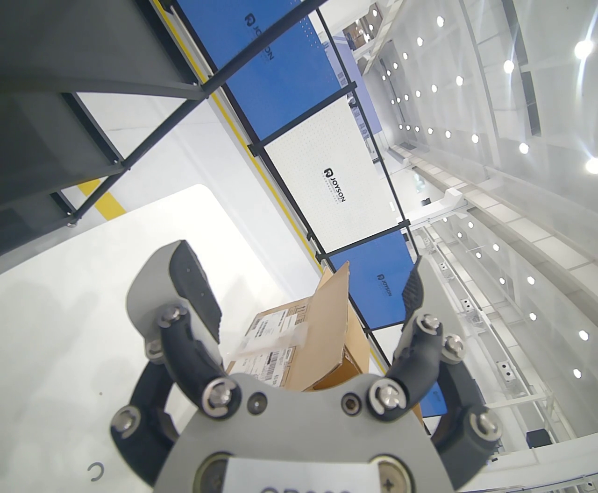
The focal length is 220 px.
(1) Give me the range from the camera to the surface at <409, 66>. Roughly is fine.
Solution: 5.2 metres.
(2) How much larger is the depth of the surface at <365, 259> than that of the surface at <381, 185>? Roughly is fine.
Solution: 0.5 metres.
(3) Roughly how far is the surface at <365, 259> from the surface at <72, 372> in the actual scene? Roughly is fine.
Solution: 2.9 metres.
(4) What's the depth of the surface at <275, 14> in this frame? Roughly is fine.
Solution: 1.8 metres.
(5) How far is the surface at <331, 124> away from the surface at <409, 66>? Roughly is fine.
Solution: 4.9 metres.
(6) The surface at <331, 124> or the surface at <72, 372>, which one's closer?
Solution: The surface at <72, 372>.
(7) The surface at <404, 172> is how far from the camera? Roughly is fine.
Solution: 5.6 metres.
